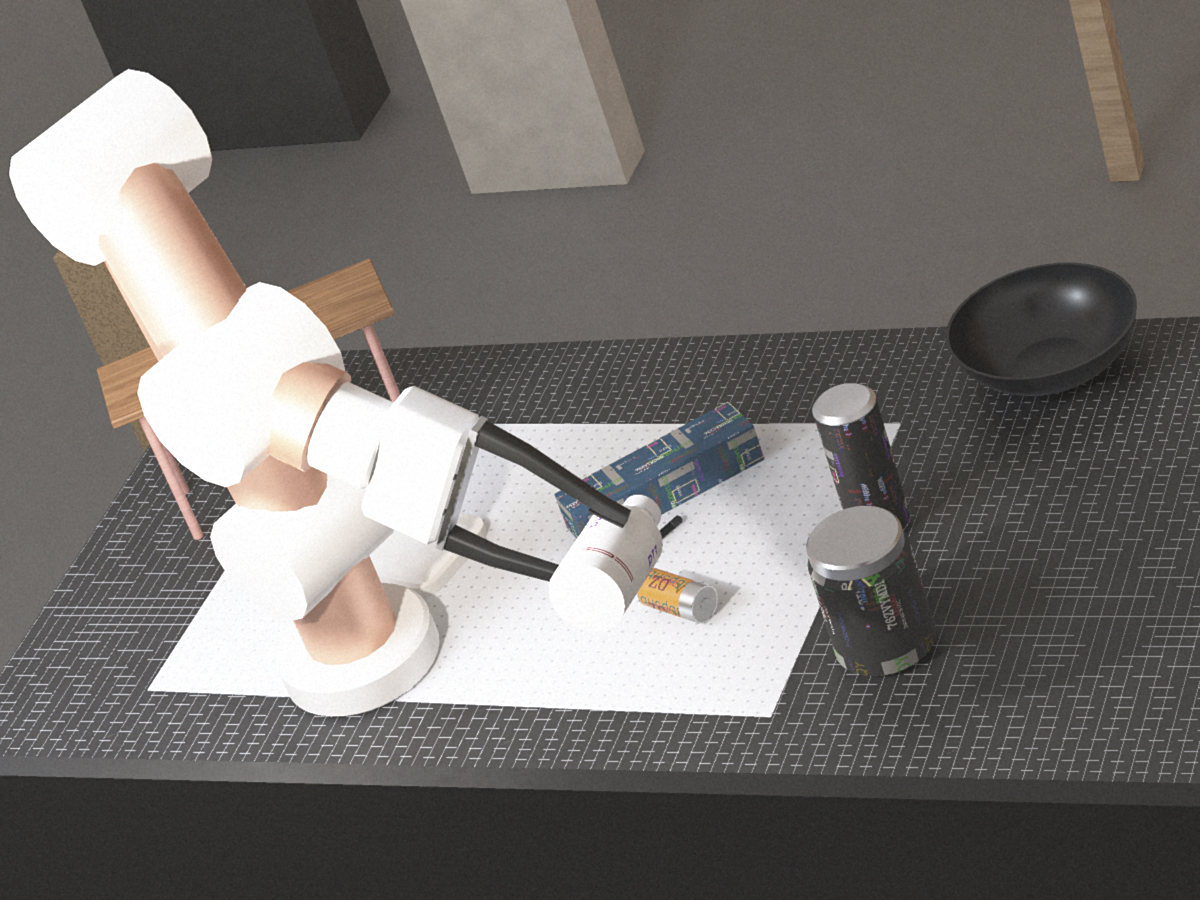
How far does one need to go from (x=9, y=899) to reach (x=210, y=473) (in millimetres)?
369

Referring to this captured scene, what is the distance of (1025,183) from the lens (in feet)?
14.567

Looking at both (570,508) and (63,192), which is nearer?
(63,192)

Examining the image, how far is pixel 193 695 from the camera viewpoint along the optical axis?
107.00 inches

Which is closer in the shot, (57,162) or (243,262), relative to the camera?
(57,162)

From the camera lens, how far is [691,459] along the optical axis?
271.6cm

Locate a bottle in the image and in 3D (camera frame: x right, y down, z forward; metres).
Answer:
(607, 567), at (0.005, 0.084, 2.243)

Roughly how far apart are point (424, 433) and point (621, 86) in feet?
8.253

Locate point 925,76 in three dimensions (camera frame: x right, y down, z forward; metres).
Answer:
(0.492, -0.565, 4.750)

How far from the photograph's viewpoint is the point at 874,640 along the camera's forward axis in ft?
8.043

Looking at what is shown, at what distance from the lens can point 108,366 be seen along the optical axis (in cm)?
288.8

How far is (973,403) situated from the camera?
2.730 m

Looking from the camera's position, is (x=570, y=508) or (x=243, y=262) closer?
(x=570, y=508)

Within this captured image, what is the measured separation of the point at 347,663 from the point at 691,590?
29.8 cm

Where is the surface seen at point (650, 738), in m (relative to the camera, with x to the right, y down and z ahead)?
(0.040, 0.230, 2.501)

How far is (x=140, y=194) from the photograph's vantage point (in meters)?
2.370

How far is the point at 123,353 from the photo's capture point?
4268 millimetres

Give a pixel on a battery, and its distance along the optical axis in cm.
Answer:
(678, 596), 258.6 cm

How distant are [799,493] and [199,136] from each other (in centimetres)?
62.2
